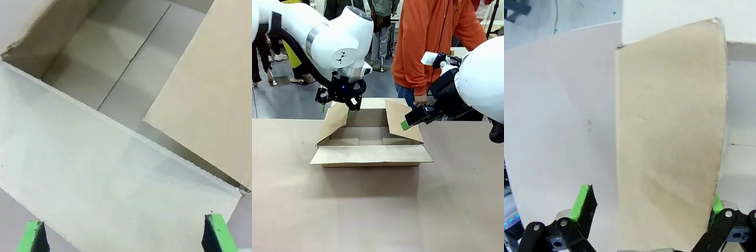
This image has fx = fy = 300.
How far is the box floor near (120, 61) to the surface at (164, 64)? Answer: 7.0cm.
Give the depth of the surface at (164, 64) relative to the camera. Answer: 43.9cm.
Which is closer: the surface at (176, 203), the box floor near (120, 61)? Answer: The surface at (176, 203).
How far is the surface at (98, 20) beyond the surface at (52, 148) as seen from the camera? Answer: 18.8cm.
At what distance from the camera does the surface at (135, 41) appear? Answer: 46.3cm.
